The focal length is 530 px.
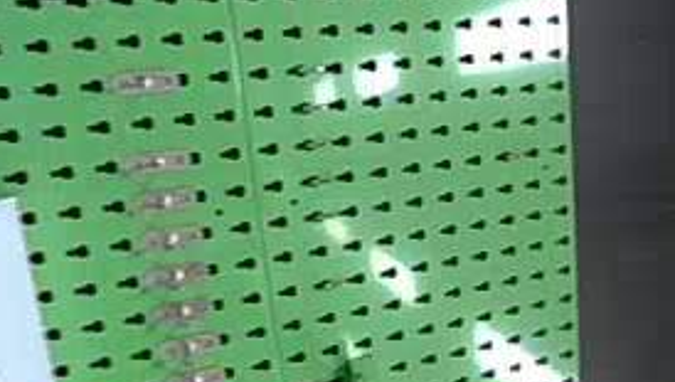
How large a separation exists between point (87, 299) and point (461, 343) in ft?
1.737

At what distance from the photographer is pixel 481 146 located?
0.779 meters

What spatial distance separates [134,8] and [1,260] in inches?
12.68

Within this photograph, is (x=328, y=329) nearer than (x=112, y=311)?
No

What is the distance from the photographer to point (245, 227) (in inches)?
29.08

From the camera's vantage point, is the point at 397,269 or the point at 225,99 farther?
the point at 397,269

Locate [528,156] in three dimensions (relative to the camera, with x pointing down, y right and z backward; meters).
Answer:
(-0.054, 0.299, -0.808)

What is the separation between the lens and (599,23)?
2.829ft

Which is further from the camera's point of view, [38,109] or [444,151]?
[444,151]

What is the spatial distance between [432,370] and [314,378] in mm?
184

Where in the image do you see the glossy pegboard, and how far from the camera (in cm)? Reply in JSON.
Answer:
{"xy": [424, 151], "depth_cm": 76.3}

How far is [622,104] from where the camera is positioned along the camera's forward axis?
35.15 inches

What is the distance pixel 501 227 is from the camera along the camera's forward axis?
801 millimetres

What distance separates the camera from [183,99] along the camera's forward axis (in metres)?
0.691

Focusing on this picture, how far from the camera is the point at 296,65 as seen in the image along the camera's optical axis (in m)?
0.712

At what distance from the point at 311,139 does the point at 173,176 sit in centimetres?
18.3

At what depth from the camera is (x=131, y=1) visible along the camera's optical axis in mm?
668

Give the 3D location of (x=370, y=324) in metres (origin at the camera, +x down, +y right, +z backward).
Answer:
(0.196, 0.050, -0.775)
